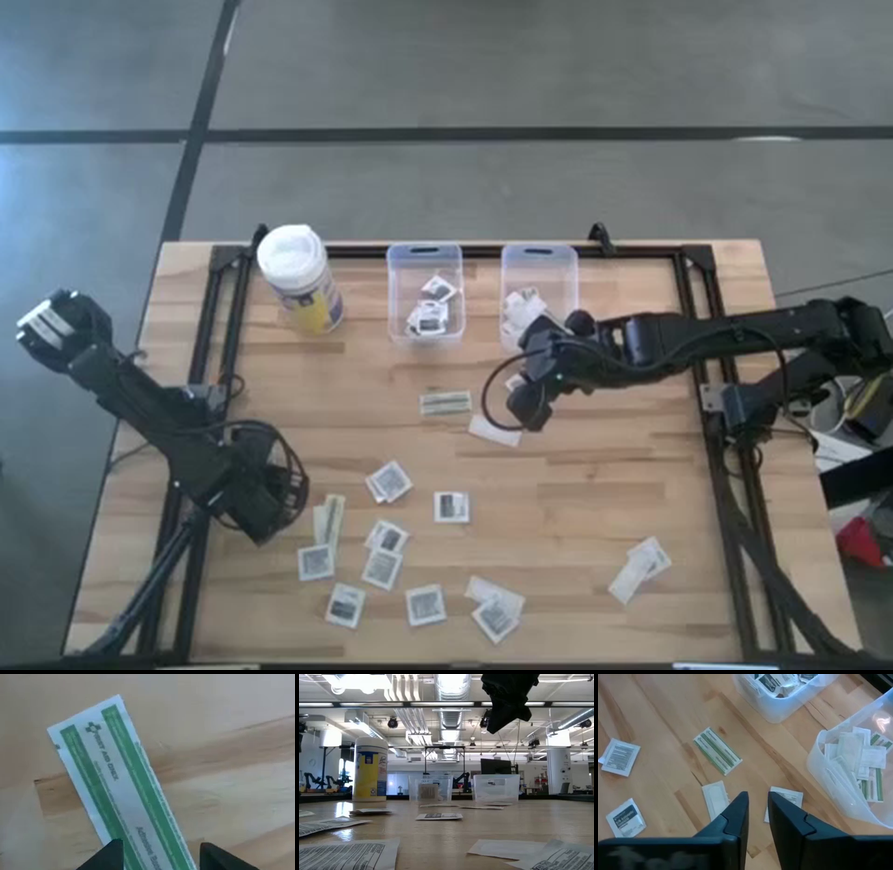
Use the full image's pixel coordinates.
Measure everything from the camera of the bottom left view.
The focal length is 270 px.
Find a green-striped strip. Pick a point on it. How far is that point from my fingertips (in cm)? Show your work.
Where the fingertips would meet: pixel (165, 853), depth ≈ 11.0 cm
Green-striped strip: pixel (121, 796), depth ≈ 12.1 cm
Ahead = object depth − fingertip depth = 12.1 − 11.0 = 1.1 cm
Right of the fingertips ≈ -1.9 cm
Down from the fingertips ≈ -2.3 cm
Straight-line distance = √(ahead² + right² + down²) = √(1.1² + (-1.9)² + (-2.3)²) = 3.2 cm
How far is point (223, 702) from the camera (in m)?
0.115
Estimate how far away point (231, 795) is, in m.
0.120
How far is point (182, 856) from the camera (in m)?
0.125
